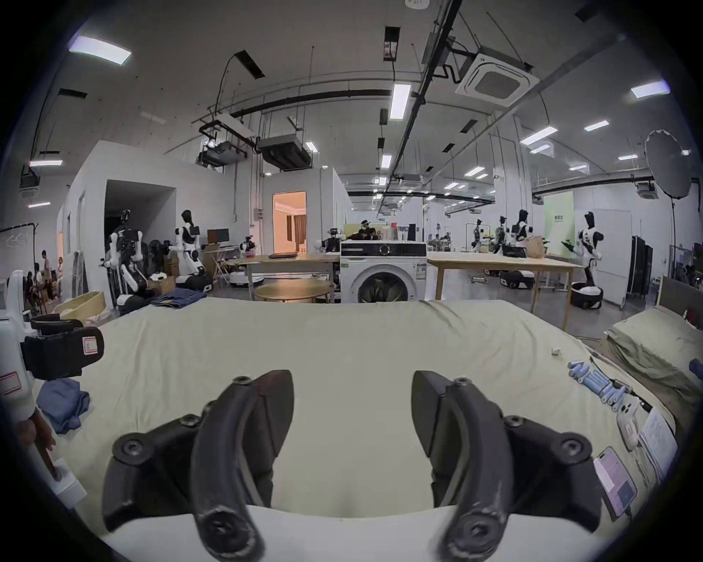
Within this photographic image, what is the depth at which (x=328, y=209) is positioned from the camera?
607.5 cm

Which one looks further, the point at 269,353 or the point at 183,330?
the point at 183,330

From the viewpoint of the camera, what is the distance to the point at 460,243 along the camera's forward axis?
22.383ft

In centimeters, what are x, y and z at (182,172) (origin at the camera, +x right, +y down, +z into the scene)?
(-408.2, -261.6, 347.6)

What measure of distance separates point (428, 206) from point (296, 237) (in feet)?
16.517

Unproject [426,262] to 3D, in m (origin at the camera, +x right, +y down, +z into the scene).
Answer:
(0.503, -0.122, 1.331)

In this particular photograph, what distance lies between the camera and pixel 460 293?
128.75 inches

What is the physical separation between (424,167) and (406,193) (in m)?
1.962

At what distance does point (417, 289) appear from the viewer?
1.382 metres

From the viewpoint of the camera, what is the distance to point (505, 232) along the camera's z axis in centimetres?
409.7

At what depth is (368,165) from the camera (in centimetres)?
791.0

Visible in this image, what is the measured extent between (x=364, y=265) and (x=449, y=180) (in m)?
8.200

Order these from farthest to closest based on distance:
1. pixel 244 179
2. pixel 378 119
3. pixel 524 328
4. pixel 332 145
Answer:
pixel 332 145 > pixel 378 119 > pixel 244 179 > pixel 524 328

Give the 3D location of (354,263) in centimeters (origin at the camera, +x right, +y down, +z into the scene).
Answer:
(2.3, -11.2, 136.3)

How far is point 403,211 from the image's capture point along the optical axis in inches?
294.74

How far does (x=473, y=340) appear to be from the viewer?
55.3 cm

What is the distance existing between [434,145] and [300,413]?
1014.0 cm

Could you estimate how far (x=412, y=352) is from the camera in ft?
1.716

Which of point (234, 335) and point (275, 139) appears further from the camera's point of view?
point (275, 139)

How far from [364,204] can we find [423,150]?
3773 millimetres

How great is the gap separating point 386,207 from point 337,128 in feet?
11.955

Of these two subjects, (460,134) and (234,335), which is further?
(460,134)

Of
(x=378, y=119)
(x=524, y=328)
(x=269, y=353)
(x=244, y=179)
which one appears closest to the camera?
(x=269, y=353)
